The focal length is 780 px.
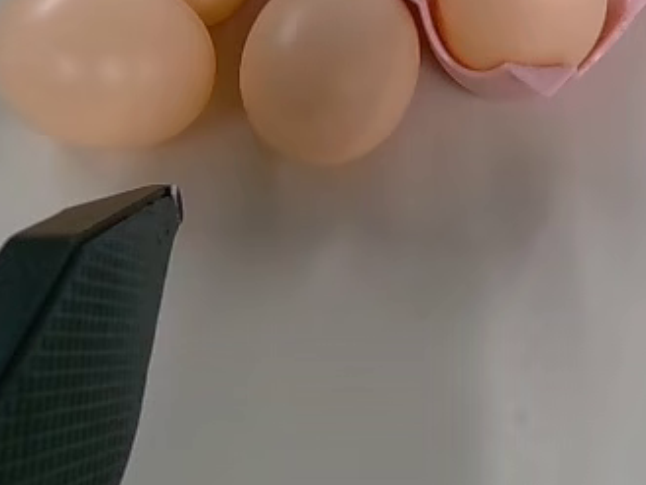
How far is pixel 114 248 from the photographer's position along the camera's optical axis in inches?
3.29

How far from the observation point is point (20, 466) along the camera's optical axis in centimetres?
6.7

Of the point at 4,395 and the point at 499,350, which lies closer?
the point at 4,395

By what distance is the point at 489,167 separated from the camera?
0.578 feet

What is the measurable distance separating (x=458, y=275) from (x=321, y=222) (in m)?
0.032

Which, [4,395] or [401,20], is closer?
[4,395]

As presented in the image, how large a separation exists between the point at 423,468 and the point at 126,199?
3.01 inches

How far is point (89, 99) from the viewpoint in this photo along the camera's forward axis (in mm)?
154

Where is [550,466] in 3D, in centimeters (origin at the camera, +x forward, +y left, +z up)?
(14.2, -4.2, -4.1)

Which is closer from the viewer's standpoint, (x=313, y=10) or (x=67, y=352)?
(x=67, y=352)

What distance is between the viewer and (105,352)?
0.081 metres

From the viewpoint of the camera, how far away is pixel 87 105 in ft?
0.509

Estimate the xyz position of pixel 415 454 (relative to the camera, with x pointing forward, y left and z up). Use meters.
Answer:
(0.144, -0.017, -0.038)

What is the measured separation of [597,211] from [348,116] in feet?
0.200

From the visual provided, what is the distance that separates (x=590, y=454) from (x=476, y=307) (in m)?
0.035

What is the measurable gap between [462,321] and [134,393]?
8.2 cm

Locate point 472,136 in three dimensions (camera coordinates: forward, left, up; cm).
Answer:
(18.1, -3.6, 2.5)

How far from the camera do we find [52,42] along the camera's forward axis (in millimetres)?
151

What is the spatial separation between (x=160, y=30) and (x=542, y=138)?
0.090m

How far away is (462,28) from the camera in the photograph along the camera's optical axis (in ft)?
0.549

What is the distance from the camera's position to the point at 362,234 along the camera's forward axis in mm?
168
